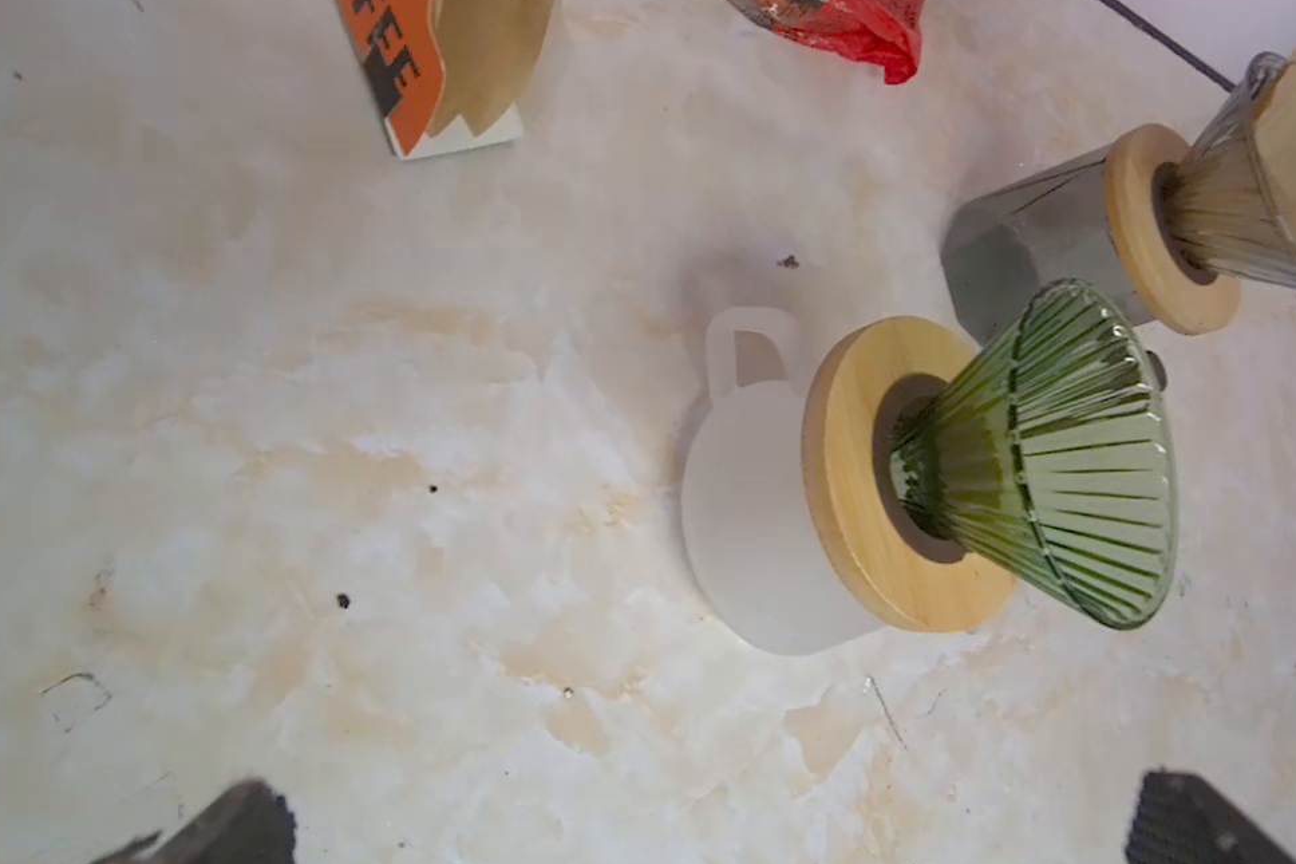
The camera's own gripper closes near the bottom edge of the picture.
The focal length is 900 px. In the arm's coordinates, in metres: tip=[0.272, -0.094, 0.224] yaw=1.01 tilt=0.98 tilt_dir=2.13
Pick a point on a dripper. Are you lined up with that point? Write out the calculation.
Dripper: at (1048, 454)
Where the gripper would land if it went straight down: (291, 761)
Offset right in the picture ≈ 0.184 m
Offset up in the picture ≈ 0.080 m
Picture right, in the arm's axes = (cos(yaw), sin(yaw)) = (cos(1.01), sin(1.01)) = (0.532, 0.847)
Picture up, in the arm's axes = (-sin(yaw), cos(yaw)) = (-0.847, 0.532)
Move = offset right * picture right + offset up * picture up = 0.184 * (0.532, 0.847) + 0.080 * (-0.847, 0.532) = (0.030, 0.198) m
Target = tip + move = (0.272, -0.094) + (0.030, 0.198) = (0.302, 0.104) m
Length of the move = sqrt(0.030^2 + 0.198^2) = 0.200 m
Lined up (within 0.02 m)? 0.200 >= 0.02, so no
